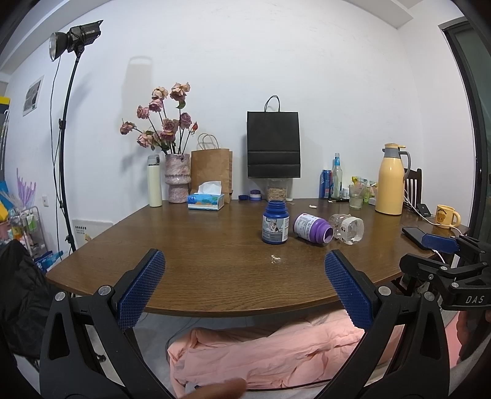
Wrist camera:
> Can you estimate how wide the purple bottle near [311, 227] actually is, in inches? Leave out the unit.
2
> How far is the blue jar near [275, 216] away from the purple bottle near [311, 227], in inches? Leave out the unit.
3
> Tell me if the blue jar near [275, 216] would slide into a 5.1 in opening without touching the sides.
yes
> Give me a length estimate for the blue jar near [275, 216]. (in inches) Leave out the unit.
4
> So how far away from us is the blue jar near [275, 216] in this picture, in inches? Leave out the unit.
17
